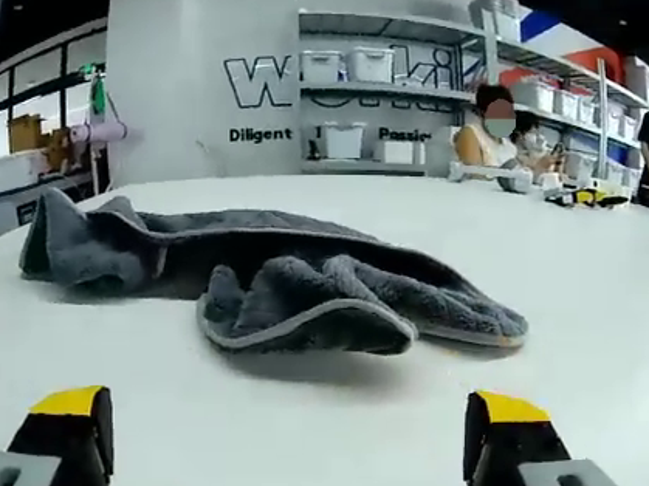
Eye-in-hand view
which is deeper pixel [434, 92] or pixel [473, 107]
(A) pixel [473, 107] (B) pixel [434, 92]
A
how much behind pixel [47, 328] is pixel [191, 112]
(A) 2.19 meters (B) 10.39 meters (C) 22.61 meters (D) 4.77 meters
A
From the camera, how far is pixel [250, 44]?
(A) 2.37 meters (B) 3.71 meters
A
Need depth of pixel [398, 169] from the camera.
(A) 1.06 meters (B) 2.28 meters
B
